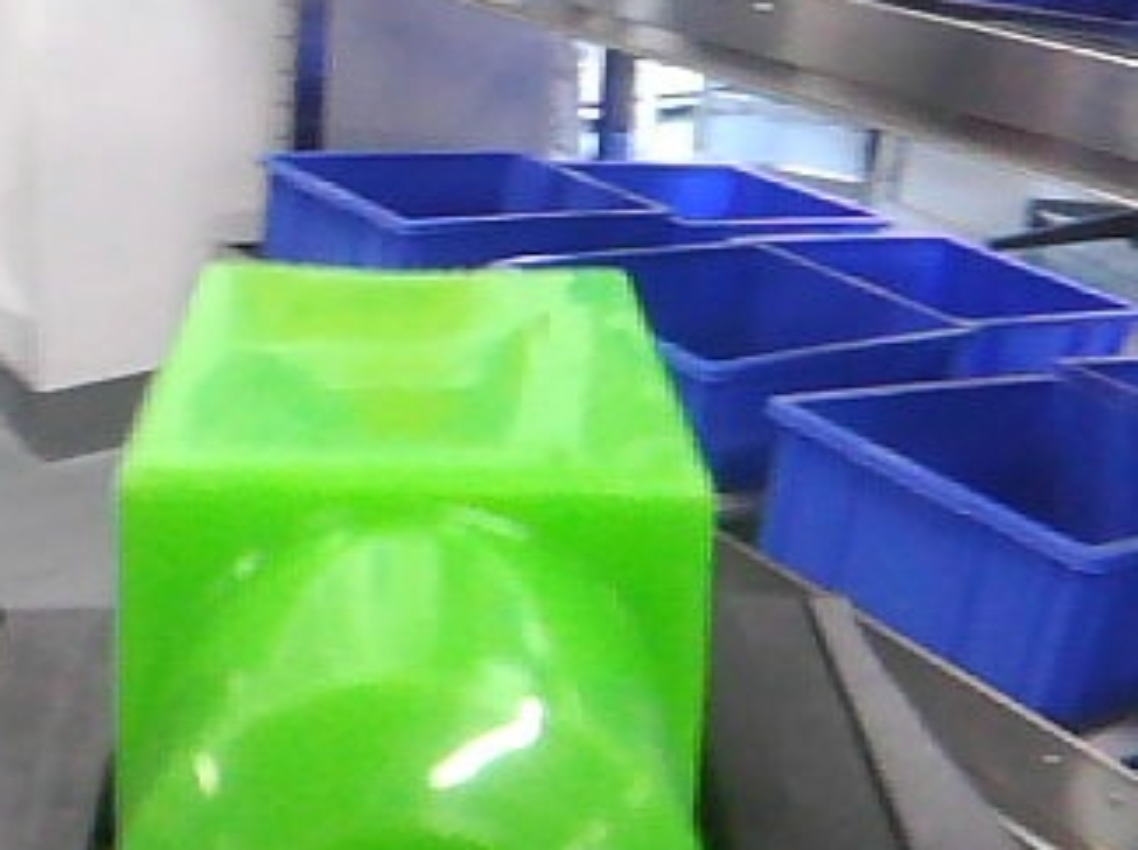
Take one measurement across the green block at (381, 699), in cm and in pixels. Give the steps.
Actual span ≈ 3.0 cm
Edges: (117, 699), (709, 699)
Span in the image = 709 − 117 = 592 px
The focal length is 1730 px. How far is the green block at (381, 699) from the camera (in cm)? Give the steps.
Depth = focal length × actual span / span in the image = 1730 × 3.0 / 592 = 8.8 cm
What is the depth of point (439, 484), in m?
0.09
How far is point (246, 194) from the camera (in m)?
2.46
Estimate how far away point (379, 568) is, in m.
0.09
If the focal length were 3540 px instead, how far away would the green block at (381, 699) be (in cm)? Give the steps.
Depth = focal length × actual span / span in the image = 3540 × 3.0 / 592 = 17.9 cm
